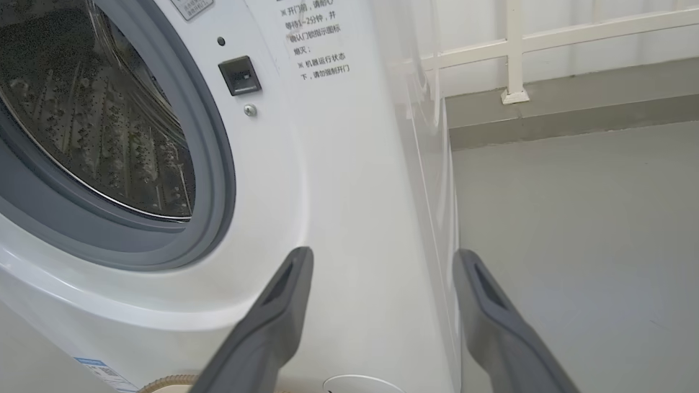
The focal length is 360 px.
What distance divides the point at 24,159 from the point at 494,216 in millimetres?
715

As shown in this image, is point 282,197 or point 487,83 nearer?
point 282,197

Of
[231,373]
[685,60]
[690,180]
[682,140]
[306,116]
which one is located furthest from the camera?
[685,60]

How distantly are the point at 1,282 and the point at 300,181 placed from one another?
44.3cm

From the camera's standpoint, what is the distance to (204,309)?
0.388 meters

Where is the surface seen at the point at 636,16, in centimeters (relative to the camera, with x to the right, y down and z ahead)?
(64.9, -41.0, 73.0)

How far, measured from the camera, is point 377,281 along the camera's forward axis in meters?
0.275

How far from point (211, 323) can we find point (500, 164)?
0.698m

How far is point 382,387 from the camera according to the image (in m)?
0.378

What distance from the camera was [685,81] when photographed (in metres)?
0.737

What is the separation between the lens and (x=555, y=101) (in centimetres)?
83.8

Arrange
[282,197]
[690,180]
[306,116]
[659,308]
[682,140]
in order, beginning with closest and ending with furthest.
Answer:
[306,116], [282,197], [659,308], [690,180], [682,140]

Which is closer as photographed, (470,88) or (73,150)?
(73,150)

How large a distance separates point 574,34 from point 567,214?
44.6cm

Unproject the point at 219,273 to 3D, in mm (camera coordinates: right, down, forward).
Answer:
(-126, 76, 350)

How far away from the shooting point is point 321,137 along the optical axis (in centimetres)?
21.1

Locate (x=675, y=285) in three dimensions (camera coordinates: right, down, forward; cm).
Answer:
(46.2, 12.6, 45.2)

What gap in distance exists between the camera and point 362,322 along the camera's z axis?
313 millimetres

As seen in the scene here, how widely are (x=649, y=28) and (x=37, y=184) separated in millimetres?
1133

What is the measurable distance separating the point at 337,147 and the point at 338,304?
0.155m

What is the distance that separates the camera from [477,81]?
927 mm

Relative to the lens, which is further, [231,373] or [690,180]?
[690,180]

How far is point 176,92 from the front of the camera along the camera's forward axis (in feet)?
0.769
